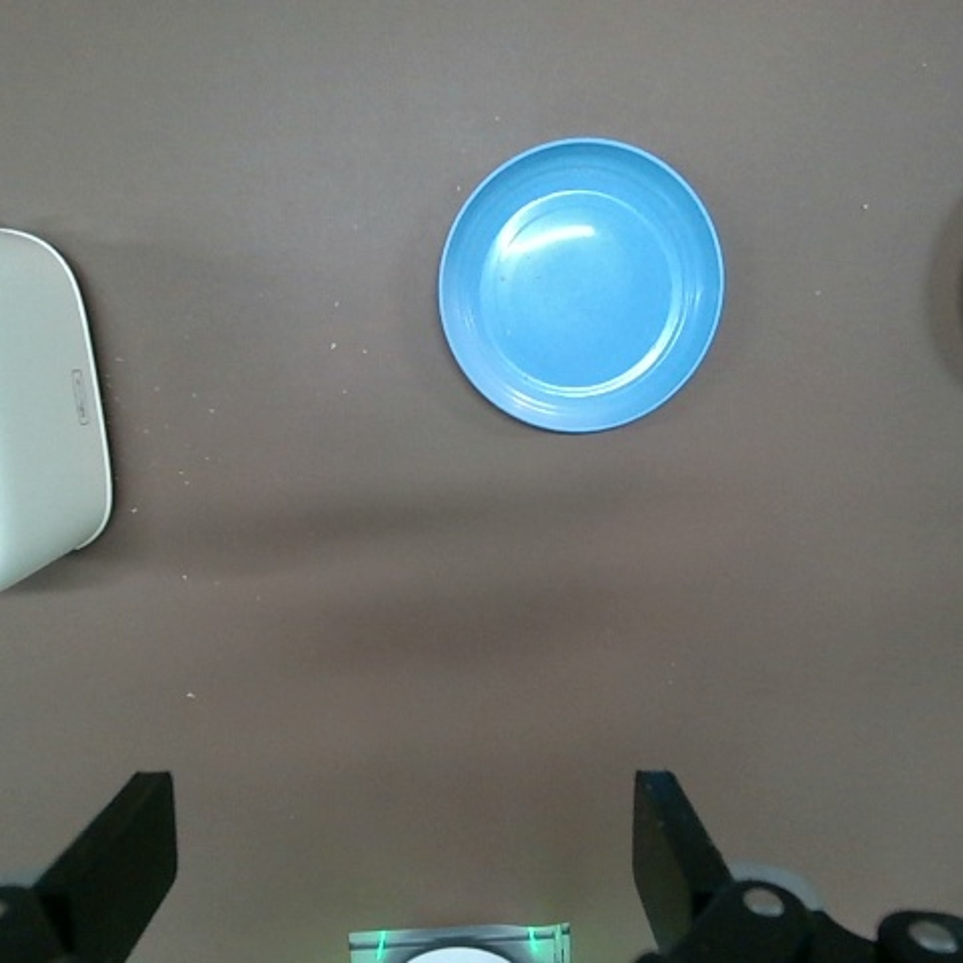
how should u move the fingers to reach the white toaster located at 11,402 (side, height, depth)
left 25 centimetres / up 9 centimetres / forward 29 centimetres

